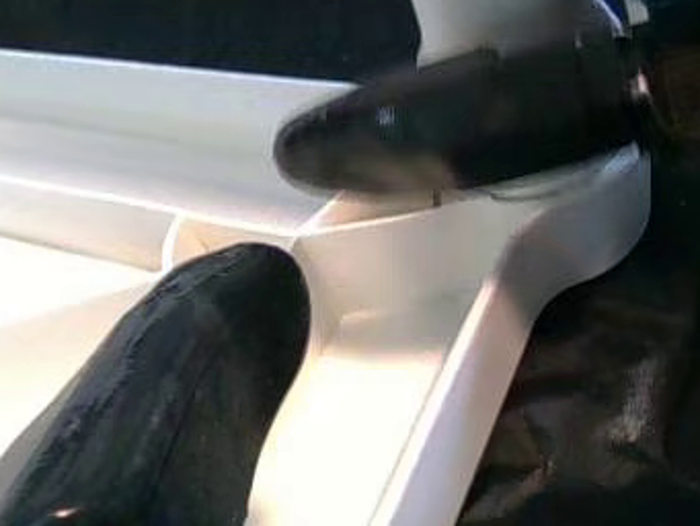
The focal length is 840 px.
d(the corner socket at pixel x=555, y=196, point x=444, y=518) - 6.4 cm
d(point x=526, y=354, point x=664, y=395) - 3.0 cm
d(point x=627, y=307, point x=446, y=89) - 5.9 cm
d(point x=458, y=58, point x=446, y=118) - 1.2 cm
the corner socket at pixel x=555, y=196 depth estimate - 16.3 cm
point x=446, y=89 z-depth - 15.0 cm
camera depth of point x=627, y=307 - 16.7 cm
